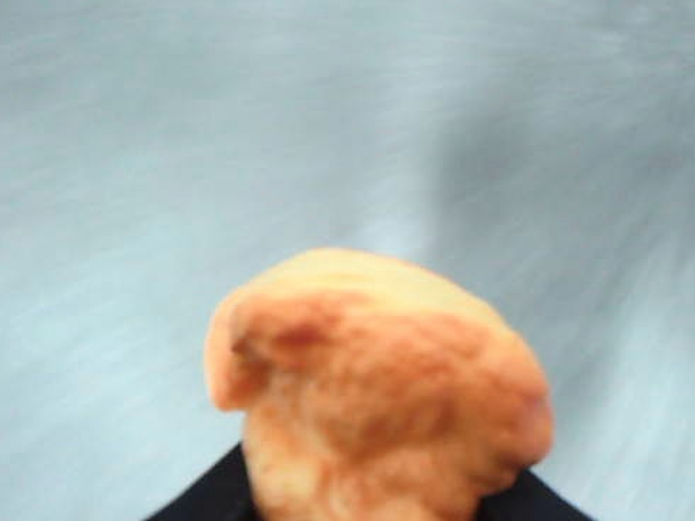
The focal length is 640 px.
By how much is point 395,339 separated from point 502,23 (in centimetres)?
12.0

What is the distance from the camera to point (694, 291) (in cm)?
16.9

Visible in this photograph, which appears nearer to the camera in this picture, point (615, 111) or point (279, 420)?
point (279, 420)

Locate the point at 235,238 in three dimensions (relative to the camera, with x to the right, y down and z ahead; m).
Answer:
(-0.034, -0.007, 0.195)

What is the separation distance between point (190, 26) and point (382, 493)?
0.15 metres

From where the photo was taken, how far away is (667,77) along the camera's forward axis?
0.16m

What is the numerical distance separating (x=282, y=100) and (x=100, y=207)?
6.7 cm

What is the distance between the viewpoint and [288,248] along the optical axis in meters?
0.19

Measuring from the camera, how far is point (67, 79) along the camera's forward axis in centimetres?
19.8

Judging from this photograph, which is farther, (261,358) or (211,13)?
(211,13)

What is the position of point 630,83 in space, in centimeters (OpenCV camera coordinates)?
(7.3, -4.6, 16.5)

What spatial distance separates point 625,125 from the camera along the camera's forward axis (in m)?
0.17

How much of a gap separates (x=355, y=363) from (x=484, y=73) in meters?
0.12

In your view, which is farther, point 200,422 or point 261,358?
point 200,422

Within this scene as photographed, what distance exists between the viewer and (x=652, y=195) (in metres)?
0.17

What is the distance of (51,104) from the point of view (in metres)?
0.20

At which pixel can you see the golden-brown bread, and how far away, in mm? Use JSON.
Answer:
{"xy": [382, 427], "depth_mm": 78}

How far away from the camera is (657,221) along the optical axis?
16.8 centimetres
